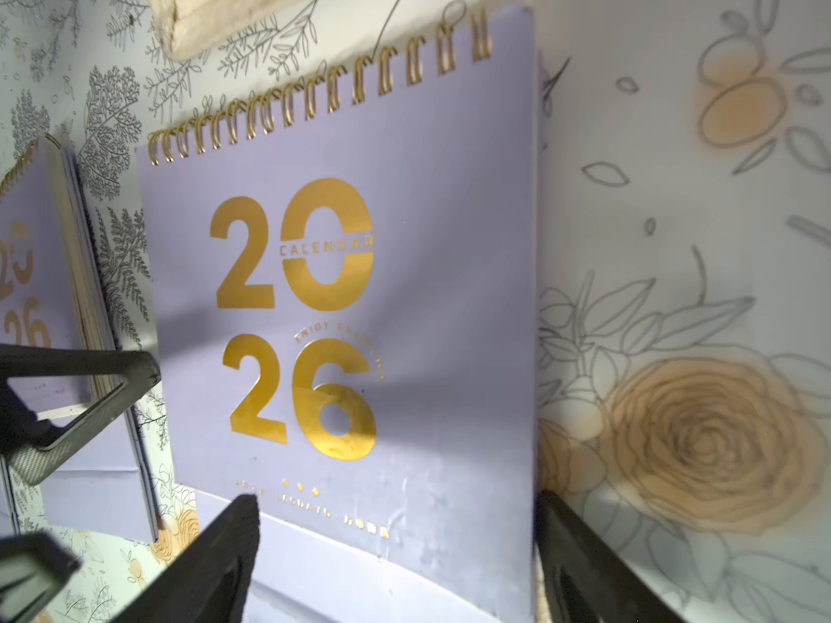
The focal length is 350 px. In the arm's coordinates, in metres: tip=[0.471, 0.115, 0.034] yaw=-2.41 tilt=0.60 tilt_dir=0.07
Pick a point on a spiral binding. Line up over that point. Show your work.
Spiral binding: at (256, 109)
Spot straight below the gripper: (416, 483)
Gap right in the picture ≈ -0.063 m
Gap up in the picture ≈ 0.114 m
Picture right, in the arm's axes = (cos(yaw), sin(yaw)) = (cos(-2.41), sin(-2.41)) = (-0.744, -0.668)
Picture up, in the arm's axes = (-sin(yaw), cos(yaw)) = (0.668, -0.744)
Move = gap right × picture right + gap up × picture up = -0.063 × (-0.744, -0.668) + 0.114 × (0.668, -0.744) = (0.123, -0.043) m
Goal = tip + move = (0.471, 0.115) + (0.123, -0.043) = (0.594, 0.072) m
Distance to move = √(0.123² + (-0.043)²) = 0.130 m
Lined up before the move (within 0.02 m)? 0.130 ≥ 0.02, so no
